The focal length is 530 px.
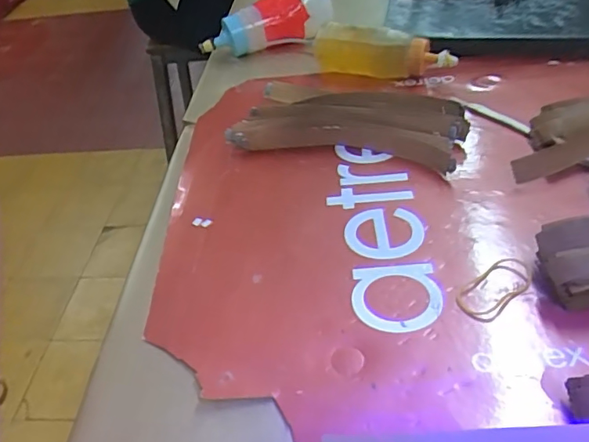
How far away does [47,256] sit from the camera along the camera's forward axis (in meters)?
1.44

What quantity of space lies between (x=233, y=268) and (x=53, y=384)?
0.95 m

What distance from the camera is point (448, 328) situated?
31.3 cm

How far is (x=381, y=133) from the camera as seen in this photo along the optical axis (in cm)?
44.3

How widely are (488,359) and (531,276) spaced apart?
0.238 feet

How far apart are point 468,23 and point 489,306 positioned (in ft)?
1.29

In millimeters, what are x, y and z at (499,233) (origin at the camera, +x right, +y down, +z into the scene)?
(140, 8, 362)

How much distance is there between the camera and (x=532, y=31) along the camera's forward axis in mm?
560

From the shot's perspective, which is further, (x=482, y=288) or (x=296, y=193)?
(x=296, y=193)

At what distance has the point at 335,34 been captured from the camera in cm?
56.2

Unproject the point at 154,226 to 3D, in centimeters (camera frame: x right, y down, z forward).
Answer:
(-10.7, 0.4, 40.4)

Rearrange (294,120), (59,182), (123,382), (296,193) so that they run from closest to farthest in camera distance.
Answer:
(123,382), (296,193), (294,120), (59,182)

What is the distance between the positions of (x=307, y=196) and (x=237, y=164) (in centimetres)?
8.0

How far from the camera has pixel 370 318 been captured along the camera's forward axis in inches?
12.65

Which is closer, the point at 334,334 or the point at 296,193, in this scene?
the point at 334,334

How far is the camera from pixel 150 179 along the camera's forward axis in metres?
1.65

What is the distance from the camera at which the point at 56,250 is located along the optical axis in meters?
1.45

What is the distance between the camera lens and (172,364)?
1.025ft

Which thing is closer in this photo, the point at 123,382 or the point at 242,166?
the point at 123,382

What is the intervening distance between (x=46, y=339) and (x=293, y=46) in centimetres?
97.8

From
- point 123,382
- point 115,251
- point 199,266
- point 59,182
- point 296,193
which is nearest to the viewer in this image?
point 123,382

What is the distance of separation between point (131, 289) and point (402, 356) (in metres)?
0.18

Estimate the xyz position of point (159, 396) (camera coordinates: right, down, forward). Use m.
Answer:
(-0.077, 0.100, 0.300)
